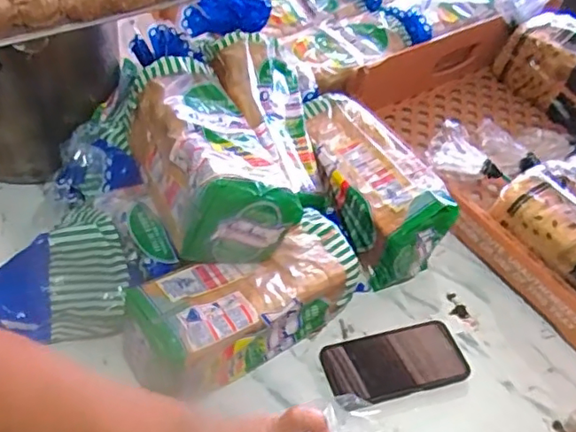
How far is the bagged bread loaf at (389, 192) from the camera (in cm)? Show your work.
Opposite edges: (327, 93), (408, 280)
True size across the line of sight ~ 28.4 cm
Size in pixels = sqrt((408 - 327)**2 + (280 - 93)**2) = 204 px
Focal length ~ 570 px
Depth = focal length * true size / size in pixels = 570 * 28.4 / 204 = 79.4 cm
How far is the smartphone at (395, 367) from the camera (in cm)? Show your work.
Opposite edges: (327, 380), (460, 349)
True size across the line of sight ~ 16.3 cm
Size in pixels = sqrt((460 - 327)**2 + (380 - 349)**2) = 137 px
Depth = focal length * true size / size in pixels = 570 * 16.3 / 137 = 67.8 cm
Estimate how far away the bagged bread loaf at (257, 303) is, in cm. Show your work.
Opposite edges: (126, 362), (356, 257)
True size across the line of sight ~ 29.1 cm
Size in pixels = sqrt((356 - 126)**2 + (362 - 257)**2) = 253 px
Depth = focal length * true size / size in pixels = 570 * 29.1 / 253 = 65.6 cm
